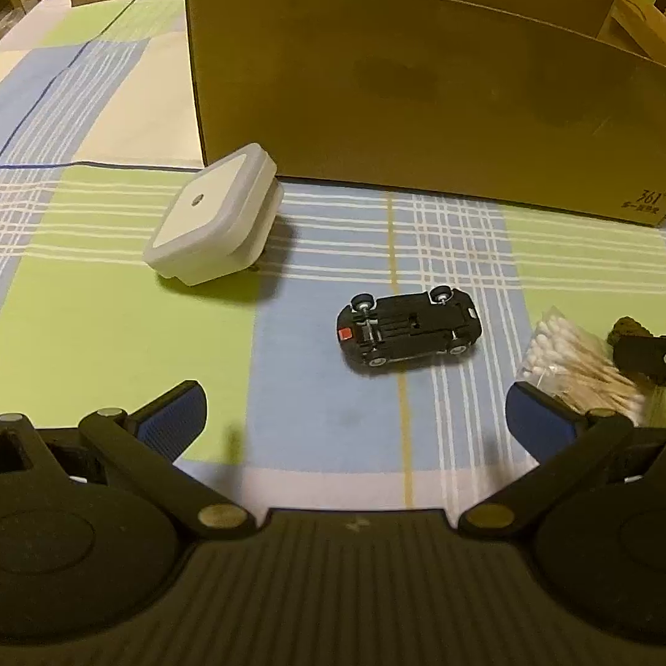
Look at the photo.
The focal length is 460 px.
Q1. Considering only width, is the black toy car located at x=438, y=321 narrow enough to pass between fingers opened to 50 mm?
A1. Yes.

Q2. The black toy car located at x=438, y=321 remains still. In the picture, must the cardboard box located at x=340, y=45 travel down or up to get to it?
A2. Down.

